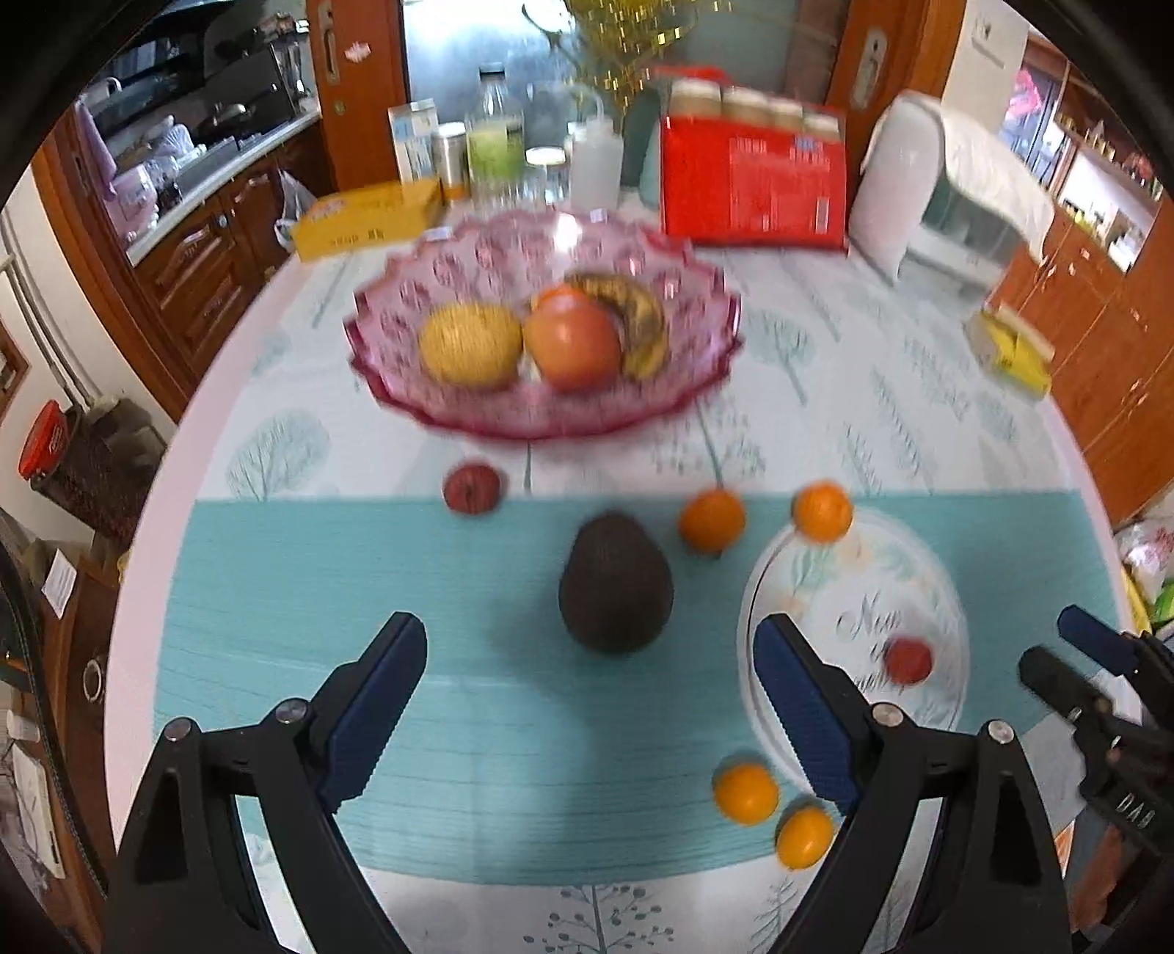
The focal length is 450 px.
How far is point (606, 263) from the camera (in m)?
0.362
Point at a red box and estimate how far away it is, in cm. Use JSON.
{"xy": [753, 184], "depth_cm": 39.1}
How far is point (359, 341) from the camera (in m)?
0.258
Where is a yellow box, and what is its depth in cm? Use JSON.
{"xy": [364, 217], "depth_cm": 40.6}
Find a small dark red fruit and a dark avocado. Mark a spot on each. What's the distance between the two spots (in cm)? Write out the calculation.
Small dark red fruit: at (474, 489), depth ≈ 25.5 cm
Dark avocado: at (615, 584), depth ≈ 20.4 cm
Offset across the image ≈ 8.9 cm
Depth offset = 25.5 - 20.4 = 5.1 cm
Distance = sqrt(offset across the image^2 + depth offset^2) = sqrt(8.9^2 + 5.1^2) = 10.3 cm
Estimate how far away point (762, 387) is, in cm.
34.5
